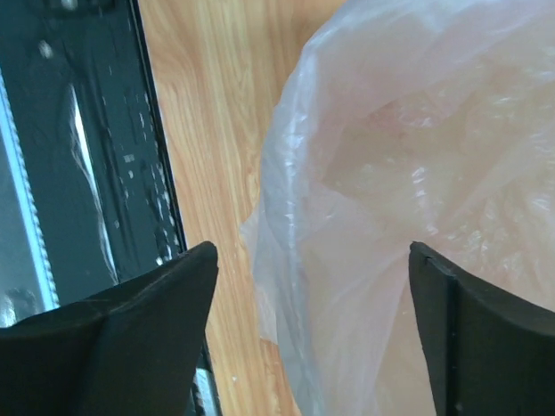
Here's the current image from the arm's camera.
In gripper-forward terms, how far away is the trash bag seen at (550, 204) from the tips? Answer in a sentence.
Looking down the gripper's axis, the fingertips are behind the trash bag seen at (550, 204) by 8.9 cm.
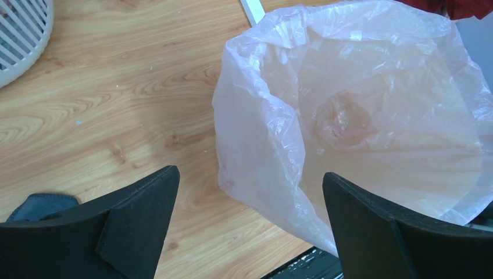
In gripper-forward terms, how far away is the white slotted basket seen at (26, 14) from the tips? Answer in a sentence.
Looking down the gripper's axis, the fingertips are behind the white slotted basket seen at (26, 14) by 23.7 cm.
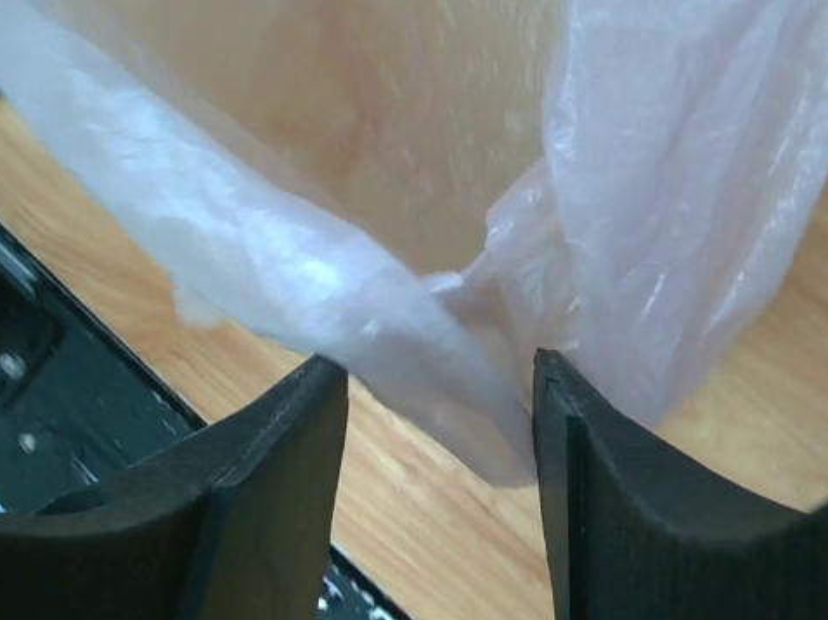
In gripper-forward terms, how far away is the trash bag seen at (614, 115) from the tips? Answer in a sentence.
Looking down the gripper's axis, the fingertips are behind the trash bag seen at (614, 115) by 3.6 cm.
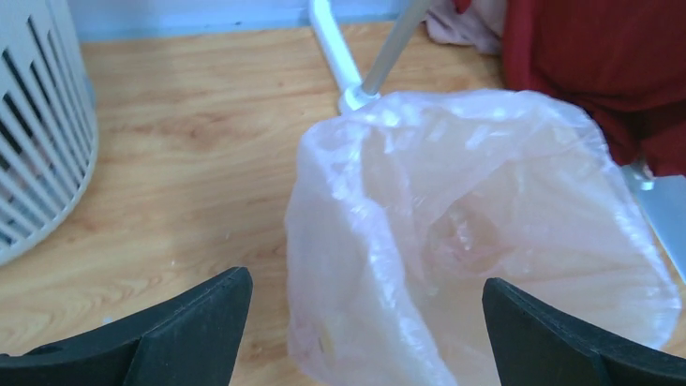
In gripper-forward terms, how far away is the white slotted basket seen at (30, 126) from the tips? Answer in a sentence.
Looking down the gripper's axis, the fingertips are behind the white slotted basket seen at (30, 126) by 14.8 cm.
